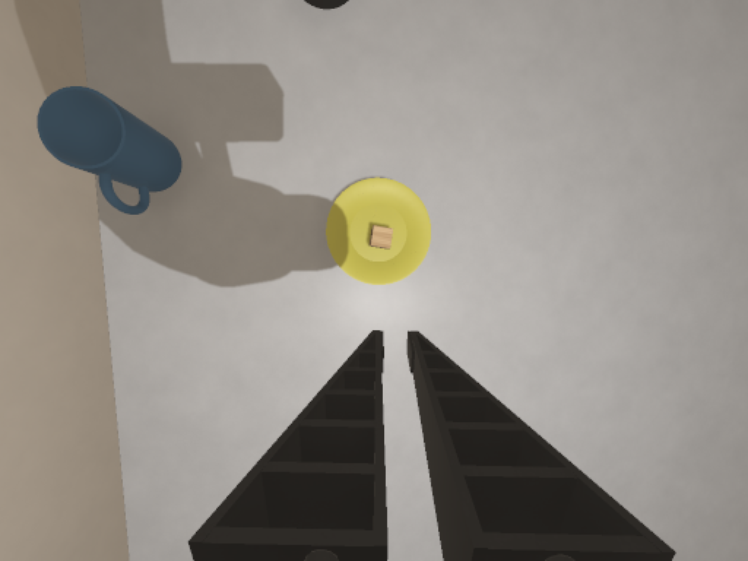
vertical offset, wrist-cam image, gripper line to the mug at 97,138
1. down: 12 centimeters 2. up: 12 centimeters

2

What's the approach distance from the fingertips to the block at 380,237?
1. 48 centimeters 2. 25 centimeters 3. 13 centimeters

2

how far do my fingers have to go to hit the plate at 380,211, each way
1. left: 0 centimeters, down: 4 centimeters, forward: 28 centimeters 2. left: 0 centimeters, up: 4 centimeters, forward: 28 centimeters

2

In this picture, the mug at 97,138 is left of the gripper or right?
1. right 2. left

2

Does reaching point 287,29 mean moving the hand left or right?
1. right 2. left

2

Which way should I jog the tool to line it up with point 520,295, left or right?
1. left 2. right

2

